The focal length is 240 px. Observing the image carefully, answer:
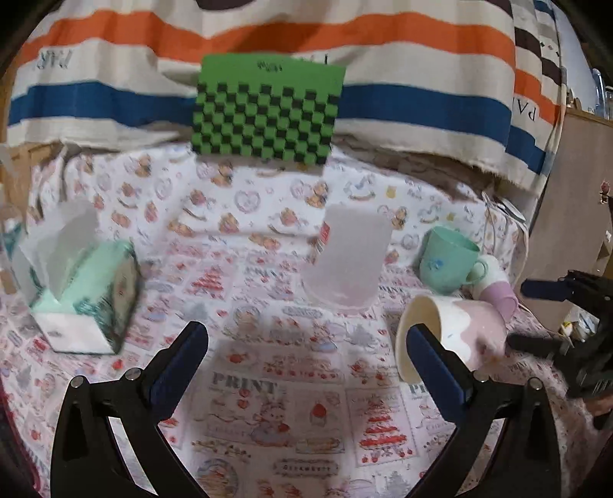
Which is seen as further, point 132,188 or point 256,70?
point 132,188

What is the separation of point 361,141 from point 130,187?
395 millimetres

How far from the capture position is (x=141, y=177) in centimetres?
27.3

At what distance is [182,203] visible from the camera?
0.30 m

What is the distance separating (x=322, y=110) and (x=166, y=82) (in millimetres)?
244

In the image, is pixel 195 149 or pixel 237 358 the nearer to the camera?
pixel 237 358

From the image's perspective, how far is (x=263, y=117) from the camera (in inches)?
9.31

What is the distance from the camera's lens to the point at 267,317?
0.779 ft

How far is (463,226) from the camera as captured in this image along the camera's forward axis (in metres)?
0.35

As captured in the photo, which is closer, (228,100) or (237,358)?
(237,358)

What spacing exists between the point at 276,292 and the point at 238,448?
0.18 metres

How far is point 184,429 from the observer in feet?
0.38

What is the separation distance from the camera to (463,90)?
22.5 cm

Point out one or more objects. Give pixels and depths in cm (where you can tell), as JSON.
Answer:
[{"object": "mint mug", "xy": [448, 264], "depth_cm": 30.3}, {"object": "tissue box", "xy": [84, 295]}, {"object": "green checkered block", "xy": [264, 111], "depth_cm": 23.3}, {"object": "translucent cup", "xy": [348, 261], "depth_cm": 25.9}]

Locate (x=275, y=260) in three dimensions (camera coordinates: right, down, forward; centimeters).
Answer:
(-4.3, 0.6, 33.7)

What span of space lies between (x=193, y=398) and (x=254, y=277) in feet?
0.57

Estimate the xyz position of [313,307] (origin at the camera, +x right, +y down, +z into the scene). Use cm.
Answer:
(1.0, 5.8, 26.3)

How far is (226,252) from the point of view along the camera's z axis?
1.092ft
